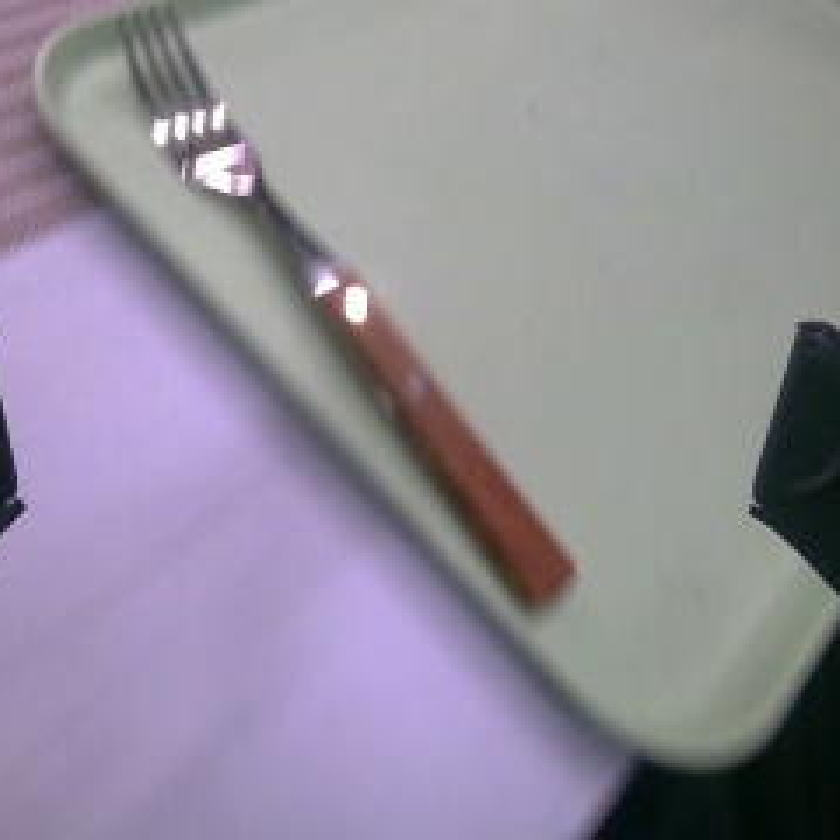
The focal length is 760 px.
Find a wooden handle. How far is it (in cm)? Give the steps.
Location: (537, 568)
Opposite edges: (327, 289), (556, 594)
Apparent size = √((556 − 327)² + (594 − 289)²) = 381 px
Physical size ≈ 10.2 cm
Depth = focal length × physical size / apparent size = 760 × 10.2 / 381 = 20.3 cm
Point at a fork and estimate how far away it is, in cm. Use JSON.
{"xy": [211, 152], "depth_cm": 23.1}
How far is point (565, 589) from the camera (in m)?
0.190
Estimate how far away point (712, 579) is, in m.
0.202
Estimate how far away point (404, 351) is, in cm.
21.0
